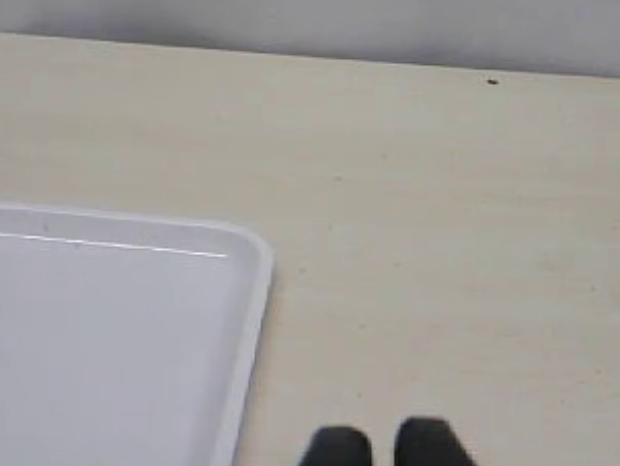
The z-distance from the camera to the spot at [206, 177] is 21.2 inches.
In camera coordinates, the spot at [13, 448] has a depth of 14.4 inches.
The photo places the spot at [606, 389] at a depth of 16.3 inches.
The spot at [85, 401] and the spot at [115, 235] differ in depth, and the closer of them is the spot at [85, 401].
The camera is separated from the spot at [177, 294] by 17.6 inches.
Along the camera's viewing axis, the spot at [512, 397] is 16.0 inches out.
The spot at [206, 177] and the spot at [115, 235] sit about 3.0 inches from each other.
